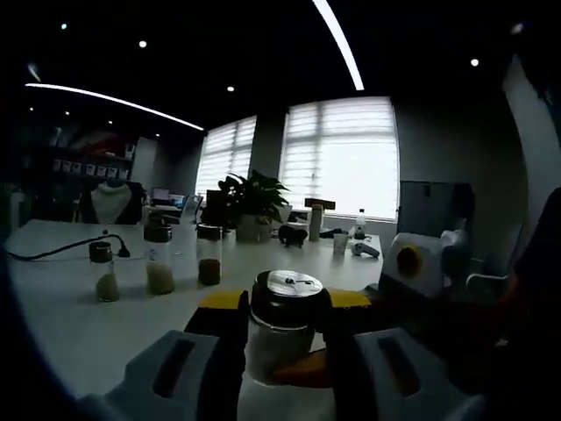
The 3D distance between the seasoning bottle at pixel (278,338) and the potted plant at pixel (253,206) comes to 2.9ft.
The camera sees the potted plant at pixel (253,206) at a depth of 3.1ft.
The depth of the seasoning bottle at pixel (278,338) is 0.3ft.
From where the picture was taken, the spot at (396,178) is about 6.4ft away.
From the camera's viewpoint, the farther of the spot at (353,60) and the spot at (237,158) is the spot at (237,158).
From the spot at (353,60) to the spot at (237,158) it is 8.6ft.
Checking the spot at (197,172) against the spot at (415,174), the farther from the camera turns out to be the spot at (197,172).
